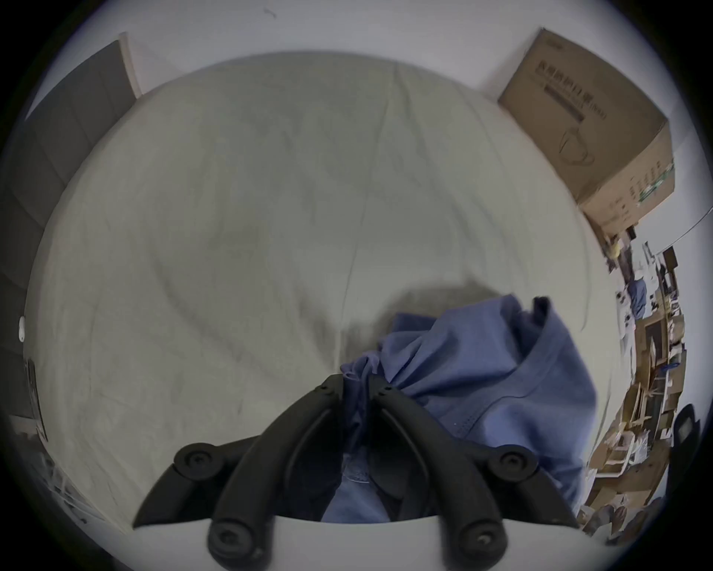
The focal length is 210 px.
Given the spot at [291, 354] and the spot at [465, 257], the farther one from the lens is the spot at [465, 257].
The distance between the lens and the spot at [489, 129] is 0.32 m.
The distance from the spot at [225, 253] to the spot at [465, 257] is 0.21 m.
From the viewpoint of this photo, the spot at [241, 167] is 0.17 m away.
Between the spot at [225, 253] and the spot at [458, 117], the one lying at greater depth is the spot at [458, 117].
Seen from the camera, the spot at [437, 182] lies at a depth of 0.21 m.
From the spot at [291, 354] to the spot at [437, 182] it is 0.22 m.
